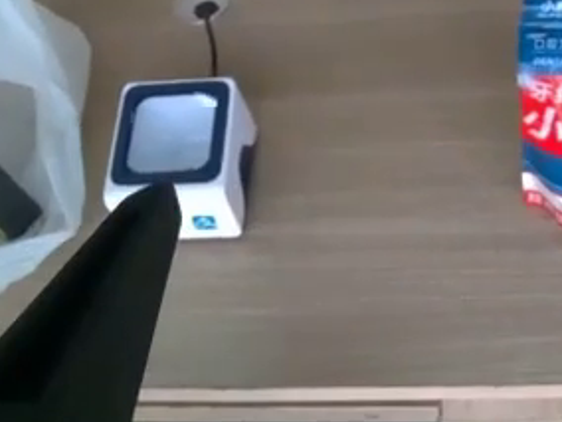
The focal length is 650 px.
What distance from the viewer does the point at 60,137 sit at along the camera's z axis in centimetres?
54.1

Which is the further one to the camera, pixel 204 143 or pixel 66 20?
pixel 66 20

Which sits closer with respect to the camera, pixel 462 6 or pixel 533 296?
pixel 533 296

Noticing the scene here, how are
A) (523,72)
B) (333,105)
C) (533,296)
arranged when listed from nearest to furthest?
(523,72), (533,296), (333,105)

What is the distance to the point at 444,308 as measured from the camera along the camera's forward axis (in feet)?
1.48

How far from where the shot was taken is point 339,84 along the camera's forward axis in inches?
23.18

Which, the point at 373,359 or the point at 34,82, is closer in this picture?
the point at 373,359

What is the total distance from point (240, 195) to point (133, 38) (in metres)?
0.25

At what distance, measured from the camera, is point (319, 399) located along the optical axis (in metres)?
0.45

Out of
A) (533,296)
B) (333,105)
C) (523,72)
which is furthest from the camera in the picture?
(333,105)

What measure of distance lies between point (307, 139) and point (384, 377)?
0.22m

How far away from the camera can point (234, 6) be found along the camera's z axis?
67.2cm

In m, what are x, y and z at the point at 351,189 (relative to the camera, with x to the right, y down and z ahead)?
(0.059, -0.018, 0.523)

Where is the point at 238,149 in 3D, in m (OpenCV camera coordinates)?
(-0.030, -0.048, 0.517)

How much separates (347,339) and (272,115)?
0.737 ft

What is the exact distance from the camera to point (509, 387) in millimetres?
415

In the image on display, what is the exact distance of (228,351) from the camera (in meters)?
0.47

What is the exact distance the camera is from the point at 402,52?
59.5 cm

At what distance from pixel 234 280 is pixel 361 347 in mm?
112

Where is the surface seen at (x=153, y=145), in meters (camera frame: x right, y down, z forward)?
(-0.093, -0.049, 0.508)

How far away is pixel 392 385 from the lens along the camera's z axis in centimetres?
43.0

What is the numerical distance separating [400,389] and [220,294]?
0.15 metres

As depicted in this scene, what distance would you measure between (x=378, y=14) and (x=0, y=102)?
0.36 m
